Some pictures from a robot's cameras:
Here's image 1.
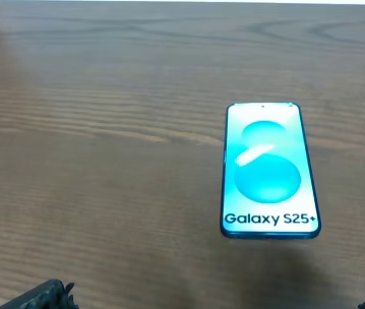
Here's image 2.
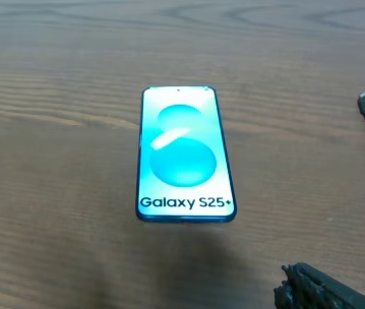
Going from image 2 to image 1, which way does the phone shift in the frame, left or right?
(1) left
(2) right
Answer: (2)
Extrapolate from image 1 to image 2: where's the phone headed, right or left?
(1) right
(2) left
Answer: (2)
